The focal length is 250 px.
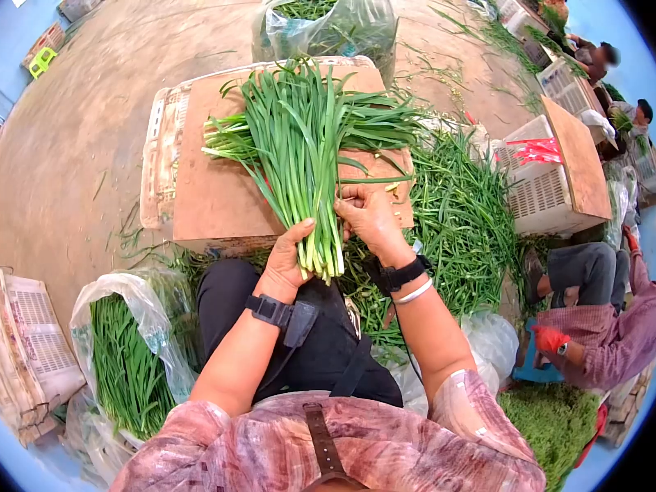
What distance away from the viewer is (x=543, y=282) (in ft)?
2.501

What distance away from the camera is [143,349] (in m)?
0.471

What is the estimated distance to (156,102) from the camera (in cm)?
43.3

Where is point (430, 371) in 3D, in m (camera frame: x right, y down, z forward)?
(0.146, 0.177, 0.301)

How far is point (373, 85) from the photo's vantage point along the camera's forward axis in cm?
48.1

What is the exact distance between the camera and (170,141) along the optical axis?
42.5 cm

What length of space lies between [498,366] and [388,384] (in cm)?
52.3

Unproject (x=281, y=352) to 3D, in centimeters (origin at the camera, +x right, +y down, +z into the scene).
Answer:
(-6.5, 15.7, 34.0)

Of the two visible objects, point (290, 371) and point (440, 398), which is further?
point (290, 371)

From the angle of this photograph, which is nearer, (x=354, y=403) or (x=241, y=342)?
(x=354, y=403)

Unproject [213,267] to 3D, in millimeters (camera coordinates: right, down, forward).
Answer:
(-176, 35, 359)

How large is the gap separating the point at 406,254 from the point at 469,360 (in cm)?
17.6

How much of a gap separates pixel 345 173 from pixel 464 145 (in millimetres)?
759

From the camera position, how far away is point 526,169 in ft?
2.342

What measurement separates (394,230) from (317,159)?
155mm

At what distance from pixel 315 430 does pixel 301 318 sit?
0.516 ft

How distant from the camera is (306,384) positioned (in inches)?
15.34

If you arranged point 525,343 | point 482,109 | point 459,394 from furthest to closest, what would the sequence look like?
point 482,109 > point 525,343 > point 459,394

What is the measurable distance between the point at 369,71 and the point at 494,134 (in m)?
0.852

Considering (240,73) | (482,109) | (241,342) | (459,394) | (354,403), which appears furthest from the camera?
(482,109)

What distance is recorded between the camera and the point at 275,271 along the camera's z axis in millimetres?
352

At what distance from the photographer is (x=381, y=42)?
56.0cm
